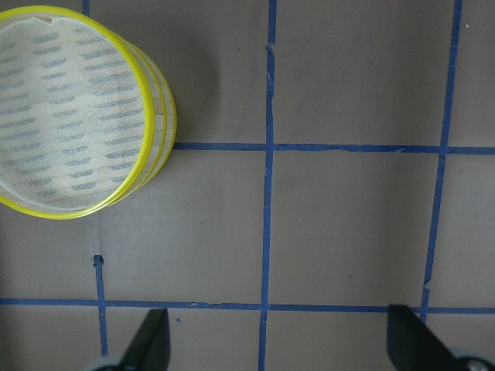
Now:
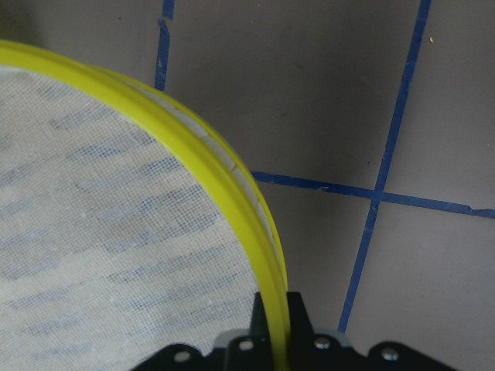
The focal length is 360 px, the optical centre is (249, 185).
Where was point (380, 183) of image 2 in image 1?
[443, 140]
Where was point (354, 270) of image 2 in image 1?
[433, 212]
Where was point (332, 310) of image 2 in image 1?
[420, 247]
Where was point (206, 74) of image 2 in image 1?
[302, 78]
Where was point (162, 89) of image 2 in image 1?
[272, 94]
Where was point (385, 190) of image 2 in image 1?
[449, 145]
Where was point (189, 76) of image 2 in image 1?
[291, 82]
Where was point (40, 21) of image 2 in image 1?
[184, 60]
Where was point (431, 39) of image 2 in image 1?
[467, 26]
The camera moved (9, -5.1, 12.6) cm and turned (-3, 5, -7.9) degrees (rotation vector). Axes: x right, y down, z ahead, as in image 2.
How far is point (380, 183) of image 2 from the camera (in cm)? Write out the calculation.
Match in image 1: (443, 140)
Lens distortion: small
Without the rotation = (443, 140) rotated by (3, -5, 7.9) degrees = (411, 147)
Disparity in y = 147 − 183 = -36 px
Pixels from centre = 147 − 185 = -38 px
Depth = (focal length × move down − pixels from centre × move ahead) ÷ disparity = (360 × (-5.1) − (-38) × 12.6) ÷ (-36) = (-1836 − (-478.8)) ÷ (-36) = -1357.2 ÷ (-36) = 37.7 cm
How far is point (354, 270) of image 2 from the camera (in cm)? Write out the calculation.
Match in image 1: (433, 212)
Lens distortion: small
Without the rotation = (433, 212) rotated by (3, -5, 7.9) degrees = (391, 214)
Disparity in y = 214 − 270 = -56 px
Pixels from centre = 214 − 185 = 29 px
Depth = (focal length × move down − pixels from centre × move ahead) ÷ disparity = (360 × (-5.1) − 29 × 12.6) ÷ (-56) = (-1836 − 365.4) ÷ (-56) = -2201.4 ÷ (-56) = 39.3 cm
